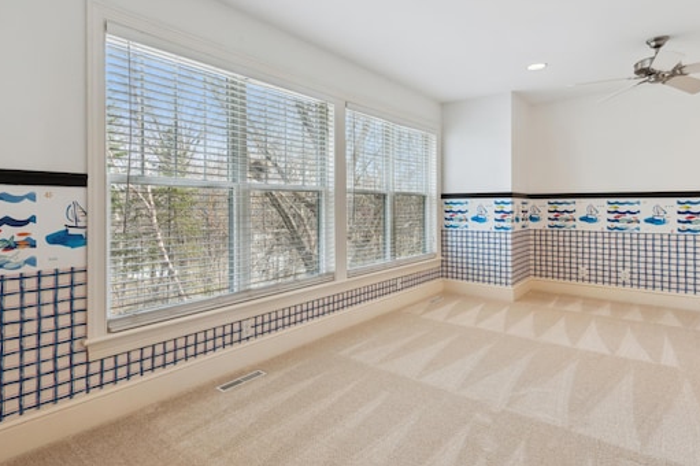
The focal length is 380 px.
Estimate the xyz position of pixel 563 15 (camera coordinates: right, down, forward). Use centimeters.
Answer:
(152, -155, 269)

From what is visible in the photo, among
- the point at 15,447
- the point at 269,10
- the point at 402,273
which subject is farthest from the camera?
the point at 402,273

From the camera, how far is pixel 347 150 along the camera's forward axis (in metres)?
3.55

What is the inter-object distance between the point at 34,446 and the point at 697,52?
215 inches

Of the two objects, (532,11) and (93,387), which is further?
(532,11)

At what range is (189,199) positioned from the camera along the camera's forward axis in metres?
2.36

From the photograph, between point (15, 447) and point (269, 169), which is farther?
point (269, 169)

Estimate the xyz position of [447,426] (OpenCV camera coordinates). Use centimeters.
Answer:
(50, 101, 207)

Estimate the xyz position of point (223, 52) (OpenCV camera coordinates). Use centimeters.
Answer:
(-84, -120, 243)

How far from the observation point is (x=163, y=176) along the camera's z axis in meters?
2.20

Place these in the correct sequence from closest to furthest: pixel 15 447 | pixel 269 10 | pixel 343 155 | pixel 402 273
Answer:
pixel 15 447, pixel 269 10, pixel 343 155, pixel 402 273

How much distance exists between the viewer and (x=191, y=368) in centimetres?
238

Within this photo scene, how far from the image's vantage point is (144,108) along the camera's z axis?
210cm

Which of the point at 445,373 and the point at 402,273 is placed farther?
the point at 402,273

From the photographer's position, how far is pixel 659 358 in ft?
9.84

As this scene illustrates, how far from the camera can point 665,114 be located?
14.3 feet

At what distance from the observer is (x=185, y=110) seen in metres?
2.28

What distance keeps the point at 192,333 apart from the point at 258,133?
1438 millimetres

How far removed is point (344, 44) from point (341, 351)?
2531 mm

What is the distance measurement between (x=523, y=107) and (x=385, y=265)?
2.78 meters

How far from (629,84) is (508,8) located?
8.28ft

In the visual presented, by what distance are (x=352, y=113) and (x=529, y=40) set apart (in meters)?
1.59

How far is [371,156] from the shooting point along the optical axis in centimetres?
393
